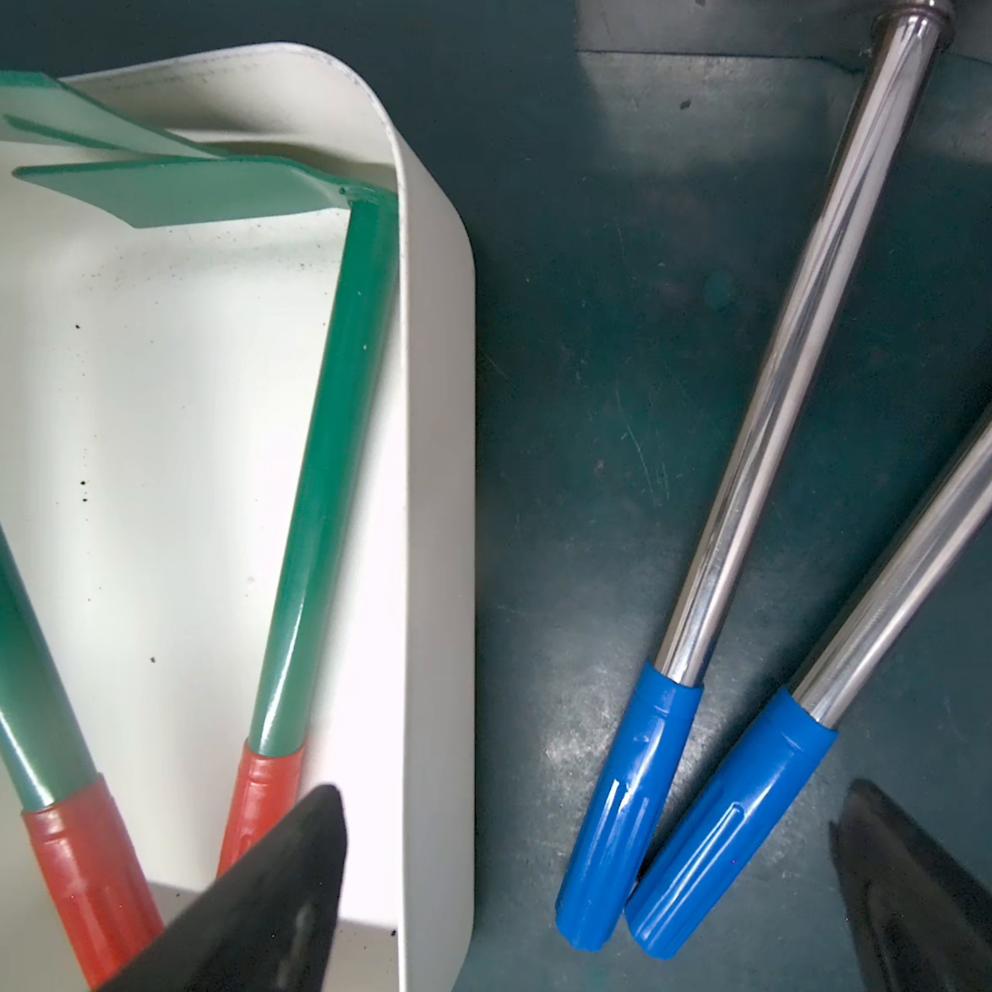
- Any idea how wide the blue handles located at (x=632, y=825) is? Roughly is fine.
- Approximately 3 centimetres
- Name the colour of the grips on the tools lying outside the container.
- blue
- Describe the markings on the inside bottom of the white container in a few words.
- small dark specks
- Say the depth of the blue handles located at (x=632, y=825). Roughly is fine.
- Approximately 23 centimetres
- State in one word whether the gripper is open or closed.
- open
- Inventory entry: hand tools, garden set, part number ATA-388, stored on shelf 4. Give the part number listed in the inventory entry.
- ATA-388
